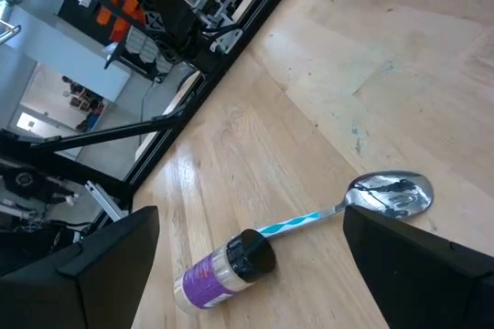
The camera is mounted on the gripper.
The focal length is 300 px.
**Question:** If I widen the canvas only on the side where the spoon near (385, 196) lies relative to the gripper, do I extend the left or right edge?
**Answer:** right

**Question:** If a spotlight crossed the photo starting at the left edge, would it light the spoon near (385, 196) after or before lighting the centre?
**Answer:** after

